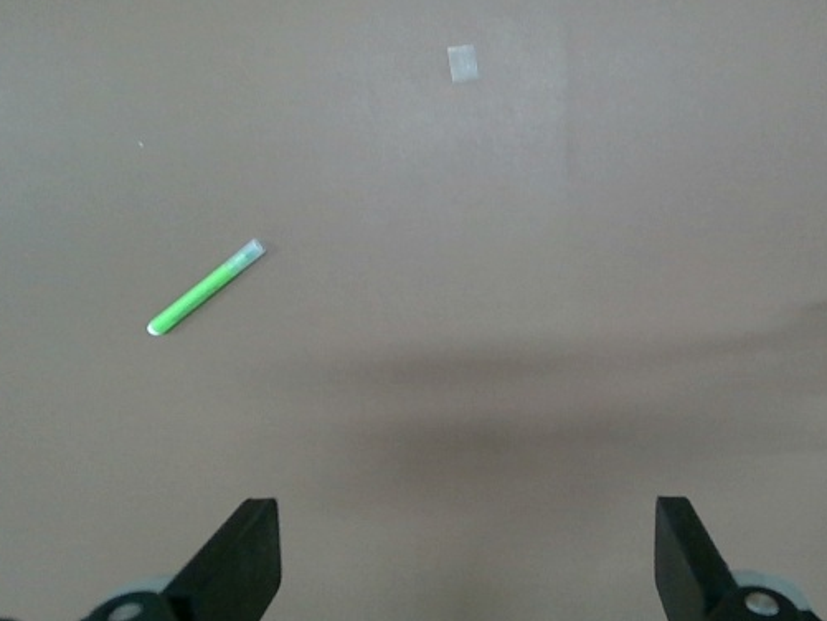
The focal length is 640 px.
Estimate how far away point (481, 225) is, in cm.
59.6
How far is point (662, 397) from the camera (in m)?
0.610
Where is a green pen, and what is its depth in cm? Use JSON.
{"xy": [248, 255], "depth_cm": 59.6}
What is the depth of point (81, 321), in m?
0.609
